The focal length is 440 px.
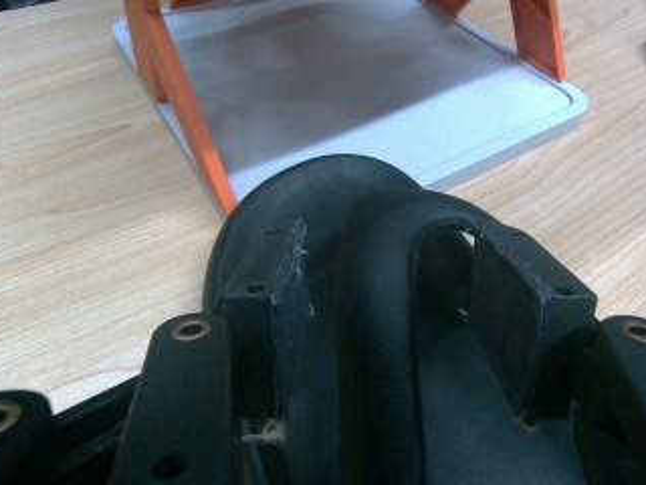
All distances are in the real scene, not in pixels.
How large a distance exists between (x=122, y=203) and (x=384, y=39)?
0.720 feet

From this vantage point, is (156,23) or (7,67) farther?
(7,67)

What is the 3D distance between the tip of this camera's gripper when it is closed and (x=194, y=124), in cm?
12.9

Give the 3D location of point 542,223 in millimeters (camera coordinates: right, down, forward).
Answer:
(116, -10, 224)

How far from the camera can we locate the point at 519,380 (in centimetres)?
7.9

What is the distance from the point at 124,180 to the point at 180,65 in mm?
83

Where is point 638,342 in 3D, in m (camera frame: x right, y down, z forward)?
(0.048, 0.015, 0.063)

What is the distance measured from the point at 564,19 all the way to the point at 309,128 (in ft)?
0.911

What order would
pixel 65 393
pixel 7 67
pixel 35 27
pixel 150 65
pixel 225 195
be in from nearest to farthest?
pixel 65 393, pixel 225 195, pixel 150 65, pixel 7 67, pixel 35 27

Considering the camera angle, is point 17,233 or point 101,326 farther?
point 17,233

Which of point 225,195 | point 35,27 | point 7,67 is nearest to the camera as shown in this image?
point 225,195

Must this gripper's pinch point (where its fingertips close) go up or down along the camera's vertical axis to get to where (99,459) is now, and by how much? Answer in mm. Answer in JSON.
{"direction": "down", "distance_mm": 24}

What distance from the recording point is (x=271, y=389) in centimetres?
7.8

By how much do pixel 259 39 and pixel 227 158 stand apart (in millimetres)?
131

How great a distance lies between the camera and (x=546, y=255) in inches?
3.32

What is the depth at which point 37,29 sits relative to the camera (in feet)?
1.157

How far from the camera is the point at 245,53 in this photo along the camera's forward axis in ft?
1.028

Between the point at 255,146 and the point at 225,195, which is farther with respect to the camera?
the point at 255,146

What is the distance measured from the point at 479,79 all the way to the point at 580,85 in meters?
0.082

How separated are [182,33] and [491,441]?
1.089ft

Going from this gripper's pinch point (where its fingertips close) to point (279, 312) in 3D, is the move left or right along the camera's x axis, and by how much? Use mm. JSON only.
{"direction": "left", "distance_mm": 24}

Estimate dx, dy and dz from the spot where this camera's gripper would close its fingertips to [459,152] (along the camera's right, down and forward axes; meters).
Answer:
(0.062, -0.059, 0.134)

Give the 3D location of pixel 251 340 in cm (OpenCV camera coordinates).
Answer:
(-1.2, 1.7, 7.6)

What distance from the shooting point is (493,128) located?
0.259 m

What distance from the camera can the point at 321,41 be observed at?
0.324 meters

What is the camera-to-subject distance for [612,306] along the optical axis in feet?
0.632

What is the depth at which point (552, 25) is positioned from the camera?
0.896ft
